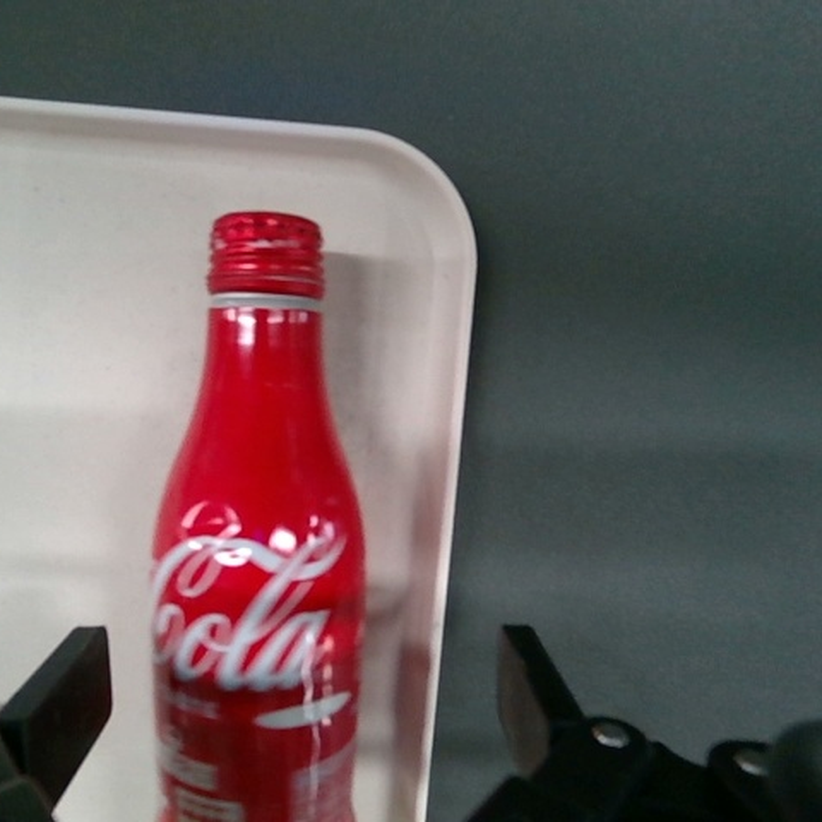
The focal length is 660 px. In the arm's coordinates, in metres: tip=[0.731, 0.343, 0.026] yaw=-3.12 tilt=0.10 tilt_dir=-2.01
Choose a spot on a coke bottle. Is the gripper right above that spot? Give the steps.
Coke bottle: at (259, 565)
Going straight down, the gripper lands at: (296, 638)
Gap right in the picture ≈ -0.007 m
Gap up in the picture ≈ 0.023 m
Picture right, in the arm's axes = (cos(yaw), sin(yaw)) = (cos(-3.12), sin(-3.12)) = (-1.000, -0.022)
Picture up, in the arm's axes = (-sin(yaw), cos(yaw)) = (0.022, -1.000)
Move = gap right × picture right + gap up × picture up = -0.007 × (-1.000, -0.022) + 0.023 × (0.022, -1.000) = (0.008, -0.023) m
Target = tip + move = (0.731, 0.343) + (0.008, -0.023) = (0.739, 0.320) m
Distance to move = √(0.008² + (-0.023)²) = 0.024 m
Lined up (within 0.02 m)? 0.024 ≥ 0.02, so no
